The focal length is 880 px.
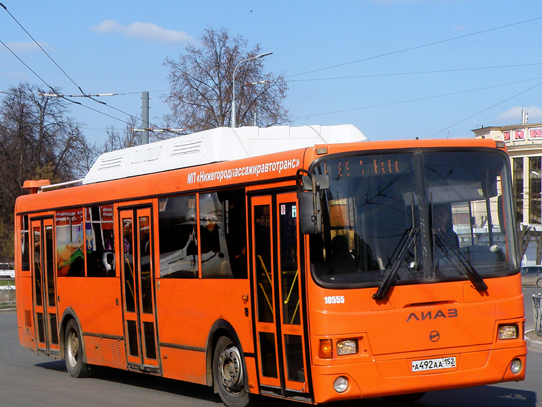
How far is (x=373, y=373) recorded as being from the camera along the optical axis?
8.40 m

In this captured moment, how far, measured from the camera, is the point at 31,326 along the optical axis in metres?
15.8

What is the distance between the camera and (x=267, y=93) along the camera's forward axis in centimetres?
4405

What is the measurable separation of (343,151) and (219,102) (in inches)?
1426

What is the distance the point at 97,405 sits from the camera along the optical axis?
423 inches

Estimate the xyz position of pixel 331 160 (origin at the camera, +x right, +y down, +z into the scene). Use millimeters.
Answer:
(593, -421, 8642)

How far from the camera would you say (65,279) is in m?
14.4

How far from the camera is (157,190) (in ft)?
38.6

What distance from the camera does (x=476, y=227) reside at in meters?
8.88

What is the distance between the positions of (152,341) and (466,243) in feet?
15.9

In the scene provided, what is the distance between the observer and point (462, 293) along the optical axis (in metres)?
8.75

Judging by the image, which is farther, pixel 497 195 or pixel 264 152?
pixel 264 152

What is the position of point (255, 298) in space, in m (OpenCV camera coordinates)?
(-0.17, 1.01, 9.48)

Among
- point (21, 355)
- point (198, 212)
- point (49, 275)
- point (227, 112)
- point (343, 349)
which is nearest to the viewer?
point (343, 349)

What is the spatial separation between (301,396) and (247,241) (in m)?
1.86

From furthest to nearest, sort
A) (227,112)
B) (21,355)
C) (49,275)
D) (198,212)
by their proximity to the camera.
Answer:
(227,112) > (21,355) > (49,275) > (198,212)

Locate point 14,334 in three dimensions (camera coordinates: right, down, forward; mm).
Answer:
(-6558, 3353, 23021)

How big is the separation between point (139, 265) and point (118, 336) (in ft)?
4.31

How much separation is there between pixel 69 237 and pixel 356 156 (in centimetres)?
701

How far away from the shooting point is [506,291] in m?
8.95

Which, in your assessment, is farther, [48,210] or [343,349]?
[48,210]

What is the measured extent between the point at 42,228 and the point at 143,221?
3.90m

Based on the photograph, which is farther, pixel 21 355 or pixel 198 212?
pixel 21 355
